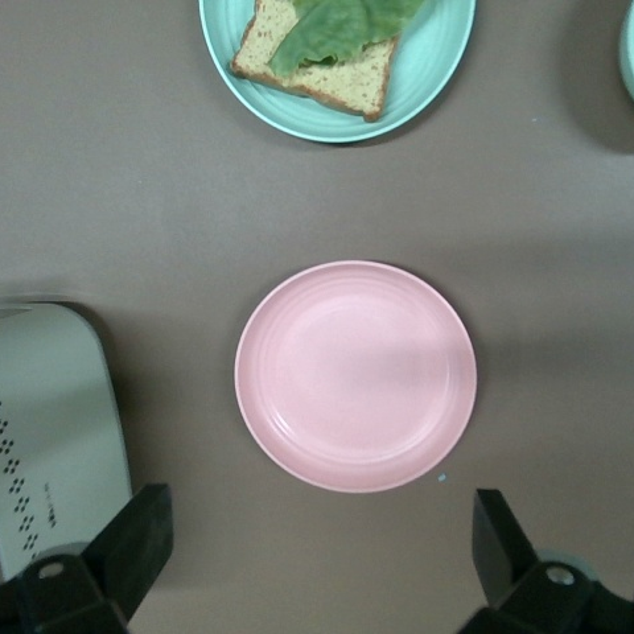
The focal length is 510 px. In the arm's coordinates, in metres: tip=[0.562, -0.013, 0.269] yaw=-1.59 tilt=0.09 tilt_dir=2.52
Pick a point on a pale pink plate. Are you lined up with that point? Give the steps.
Pale pink plate: pixel (355, 375)
Where the gripper would land: (359, 344)
Error right in the picture ≈ -0.003 m
Error up in the picture ≈ -0.027 m
Picture right, in the arm's axes = (cos(yaw), sin(yaw)) = (cos(-1.59), sin(-1.59)) = (-0.019, -1.000)
Picture up, in the arm's axes = (-sin(yaw), cos(yaw)) = (1.000, -0.019)
Move = error right * picture right + error up * picture up = -0.003 * (-0.019, -1.000) + (-0.027) * (1.000, -0.019) = (-0.027, 0.004) m
New position = tip + move = (0.562, -0.013) + (-0.027, 0.004) = (0.535, -0.009) m
Length of the move = sqrt((-0.027)^2 + 0.004^2) = 0.027 m
Lined up (within 0.02 m)? 0.027 >= 0.02, so no
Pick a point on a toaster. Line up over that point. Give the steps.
Toaster: pixel (27, 448)
Where the gripper would land: (359, 344)
Error right in the picture ≈ -0.212 m
Error up in the picture ≈ -0.041 m
Picture right, in the arm's axes = (cos(yaw), sin(yaw)) = (cos(-1.59), sin(-1.59)) = (-0.019, -1.000)
Picture up, in the arm's axes = (-sin(yaw), cos(yaw)) = (1.000, -0.019)
Move = error right * picture right + error up * picture up = -0.212 * (-0.019, -1.000) + (-0.041) * (1.000, -0.019) = (-0.037, 0.213) m
New position = tip + move = (0.562, -0.013) + (-0.037, 0.213) = (0.525, 0.200) m
Length of the move = sqrt((-0.037)^2 + 0.213^2) = 0.216 m
Lined up before the move (within 0.02 m)? 0.216 >= 0.02, so no
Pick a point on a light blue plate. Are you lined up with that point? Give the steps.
Light blue plate: pixel (432, 45)
Where the gripper would land: (359, 344)
Error right in the picture ≈ 0.060 m
Error up in the picture ≈ 0.231 m
Picture right, in the arm's axes = (cos(yaw), sin(yaw)) = (cos(-1.59), sin(-1.59)) = (-0.019, -1.000)
Picture up, in the arm's axes = (-sin(yaw), cos(yaw)) = (1.000, -0.019)
Move = error right * picture right + error up * picture up = 0.060 * (-0.019, -1.000) + 0.231 * (1.000, -0.019) = (0.230, -0.064) m
New position = tip + move = (0.562, -0.013) + (0.230, -0.064) = (0.792, -0.077) m
Length of the move = sqrt(0.230^2 + (-0.064)^2) = 0.239 m
Lined up (within 0.02 m)? 0.239 >= 0.02, so no
